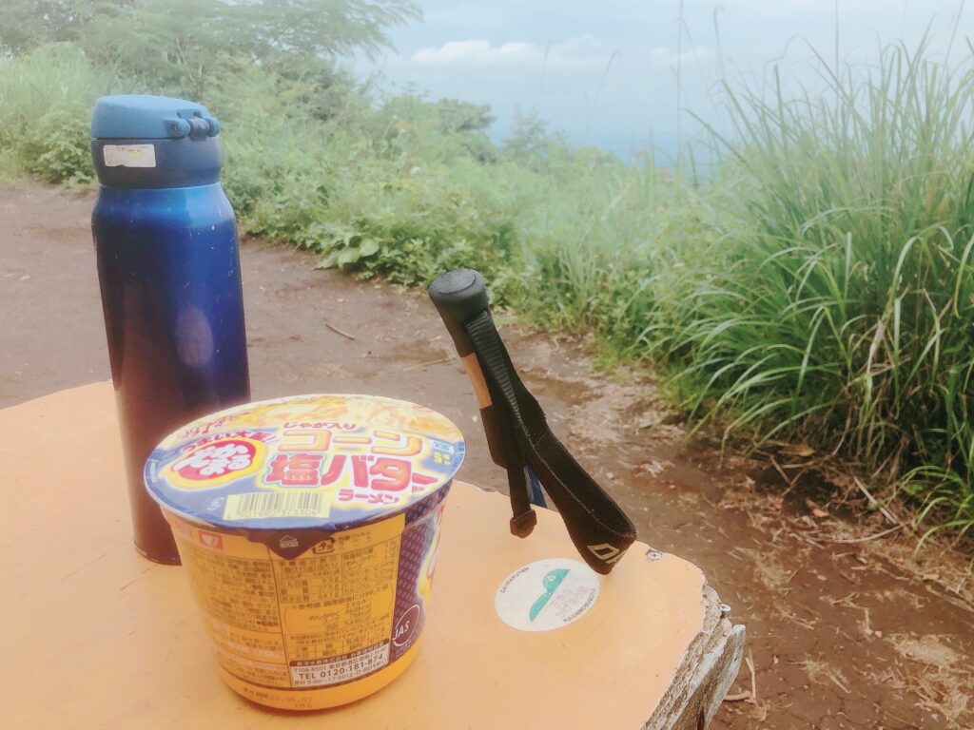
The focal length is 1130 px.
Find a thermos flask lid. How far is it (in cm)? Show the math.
Position in the image: (151, 118)
Opposite edges: (91, 117), (219, 123)
Size in the image = √((219 - 91)² + (123 - 117)²) = 128 px
Real size ≈ 6.3 cm
Depth = focal length × real size / size in the image = 1130 × 6.3 / 128 = 55.6 cm
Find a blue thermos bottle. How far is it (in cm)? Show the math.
Position in the image: (165, 282)
Opposite edges: (158, 99), (173, 563)
Size in the image = √((173 - 158)² + (563 - 99)²) = 464 px
Real size ≈ 23.9 cm
Depth = focal length × real size / size in the image = 1130 × 23.9 / 464 = 58.2 cm
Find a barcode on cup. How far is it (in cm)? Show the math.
Position in the image: (276, 505)
Opposite edges: (224, 508), (329, 502)
Size in the image = √((329 - 224)² + (508 - 502)²) = 105 px
Real size ≈ 4.5 cm
Depth = focal length × real size / size in the image = 1130 × 4.5 / 105 = 48.4 cm
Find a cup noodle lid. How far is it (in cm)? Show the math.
Position in the image: (305, 462)
Opposite edges: (145, 474), (462, 448)
Size in the image = √((462 - 145)² + (474 - 448)²) = 318 px
Real size ≈ 14.5 cm
Depth = focal length × real size / size in the image = 1130 × 14.5 / 318 = 51.5 cm
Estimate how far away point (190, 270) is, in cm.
58.1
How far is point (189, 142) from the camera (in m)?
0.566
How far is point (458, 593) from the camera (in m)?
0.624
